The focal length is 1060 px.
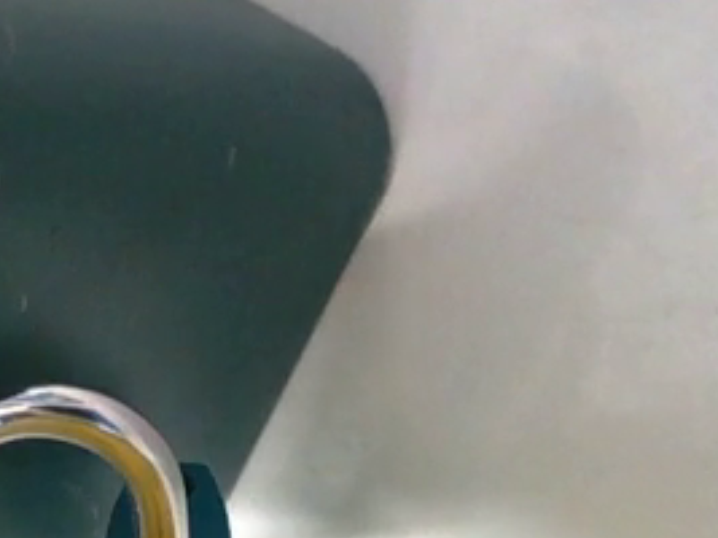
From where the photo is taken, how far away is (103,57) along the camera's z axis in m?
0.07

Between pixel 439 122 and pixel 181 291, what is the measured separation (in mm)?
34

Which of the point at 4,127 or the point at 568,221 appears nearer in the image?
the point at 4,127

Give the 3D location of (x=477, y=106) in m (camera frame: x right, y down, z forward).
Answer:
(0.011, -0.016, 0.108)

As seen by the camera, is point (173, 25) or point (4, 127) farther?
point (173, 25)

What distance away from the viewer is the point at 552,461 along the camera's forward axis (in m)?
0.11

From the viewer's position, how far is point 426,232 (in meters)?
0.11

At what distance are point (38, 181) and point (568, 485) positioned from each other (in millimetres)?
61

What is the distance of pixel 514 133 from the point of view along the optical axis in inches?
4.18

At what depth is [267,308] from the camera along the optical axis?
0.11m

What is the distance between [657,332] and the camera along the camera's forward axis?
0.10 meters

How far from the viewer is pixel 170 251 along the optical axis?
0.284 ft

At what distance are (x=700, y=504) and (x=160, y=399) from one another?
0.161 feet

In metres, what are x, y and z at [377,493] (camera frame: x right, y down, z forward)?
(0.002, 0.024, 0.116)

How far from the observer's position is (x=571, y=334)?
0.342ft

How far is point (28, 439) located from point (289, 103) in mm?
37

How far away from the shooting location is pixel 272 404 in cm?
12.0

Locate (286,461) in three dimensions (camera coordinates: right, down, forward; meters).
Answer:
(-0.009, 0.022, 0.122)

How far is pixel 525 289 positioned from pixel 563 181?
0.01 m
